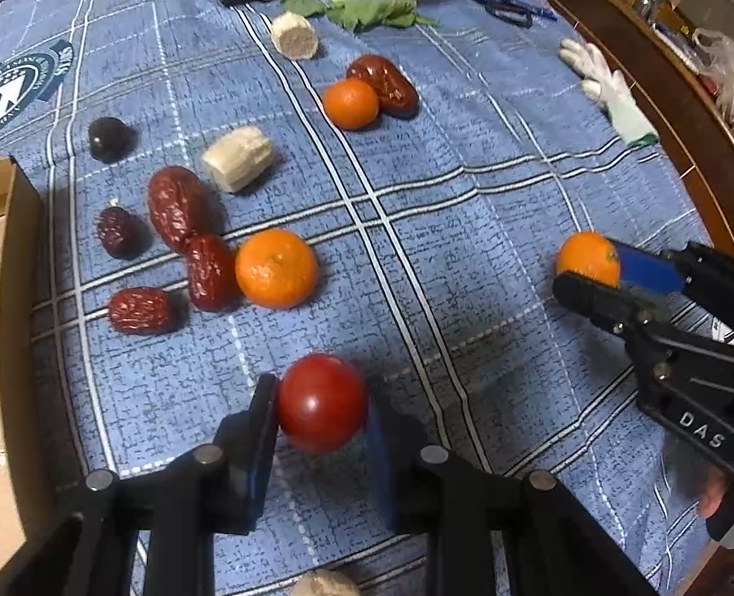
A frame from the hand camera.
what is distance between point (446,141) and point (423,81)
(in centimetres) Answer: About 6 cm
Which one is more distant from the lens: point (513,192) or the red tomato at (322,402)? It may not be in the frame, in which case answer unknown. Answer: Point (513,192)
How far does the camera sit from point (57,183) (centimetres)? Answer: About 14 cm
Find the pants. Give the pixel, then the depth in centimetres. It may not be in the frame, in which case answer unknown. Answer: unknown
